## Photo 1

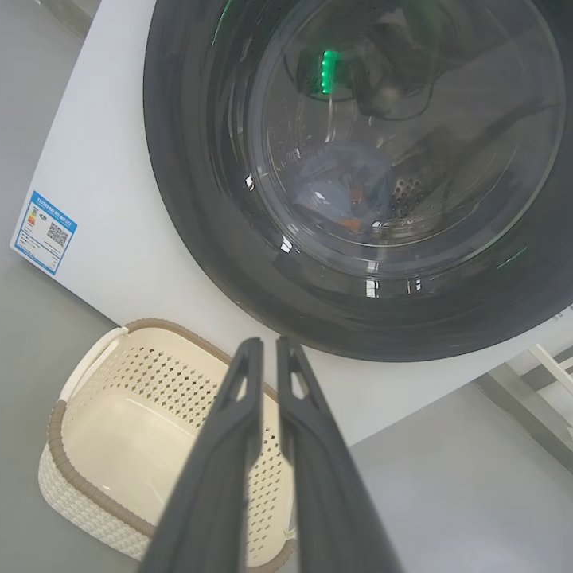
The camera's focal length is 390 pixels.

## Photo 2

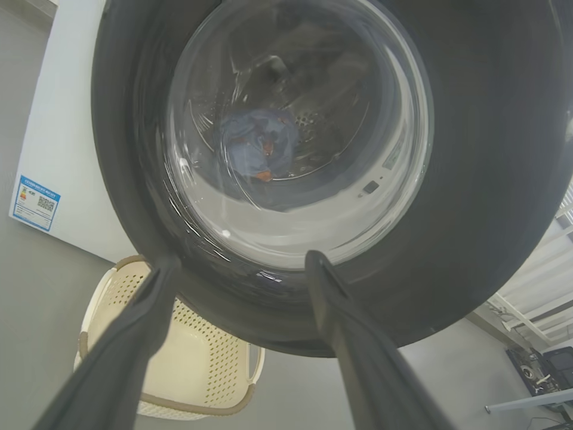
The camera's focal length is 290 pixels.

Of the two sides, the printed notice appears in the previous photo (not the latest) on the left.
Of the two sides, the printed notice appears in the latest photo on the left.
